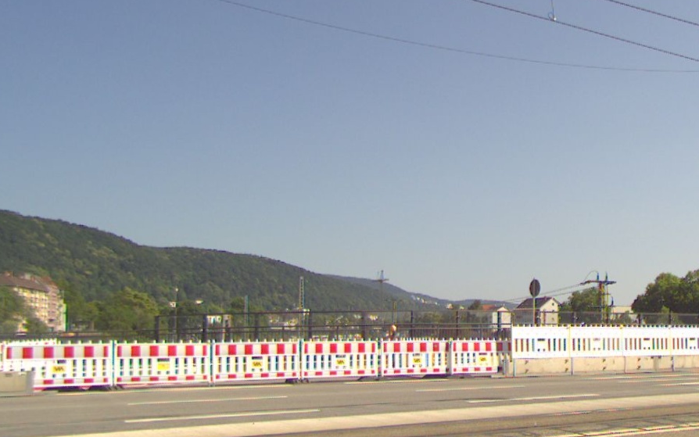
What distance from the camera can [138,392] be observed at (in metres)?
16.2

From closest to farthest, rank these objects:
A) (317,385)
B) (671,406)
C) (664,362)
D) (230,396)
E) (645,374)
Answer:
(671,406)
(230,396)
(317,385)
(645,374)
(664,362)

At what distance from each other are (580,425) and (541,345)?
1431cm

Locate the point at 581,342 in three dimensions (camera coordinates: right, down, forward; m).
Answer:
(7.22, 3.69, 23.09)

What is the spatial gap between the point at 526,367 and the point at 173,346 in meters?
9.87

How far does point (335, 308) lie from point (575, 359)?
1021 cm

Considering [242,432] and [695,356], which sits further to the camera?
[695,356]

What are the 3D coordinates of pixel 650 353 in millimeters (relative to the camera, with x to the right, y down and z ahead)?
(9865, 4215, 23977)

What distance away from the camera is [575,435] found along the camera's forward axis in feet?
25.4

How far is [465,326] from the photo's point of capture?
40.2 meters

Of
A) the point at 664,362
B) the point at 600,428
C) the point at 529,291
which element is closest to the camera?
the point at 600,428

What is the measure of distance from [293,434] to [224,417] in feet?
10.9

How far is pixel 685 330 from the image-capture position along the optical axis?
81.7 feet

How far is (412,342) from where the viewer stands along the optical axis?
70.1 feet

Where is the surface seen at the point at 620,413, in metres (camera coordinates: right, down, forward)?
(3.66, 2.51, 9.85)

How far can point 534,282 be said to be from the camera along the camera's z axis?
26.4m

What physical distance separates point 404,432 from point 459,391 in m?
7.19

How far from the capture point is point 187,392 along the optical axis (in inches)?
635

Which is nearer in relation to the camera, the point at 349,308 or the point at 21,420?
the point at 21,420

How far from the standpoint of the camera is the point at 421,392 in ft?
50.0

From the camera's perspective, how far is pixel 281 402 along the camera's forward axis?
13606 mm

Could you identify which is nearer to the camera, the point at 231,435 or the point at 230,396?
the point at 231,435

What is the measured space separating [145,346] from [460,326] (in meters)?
24.0
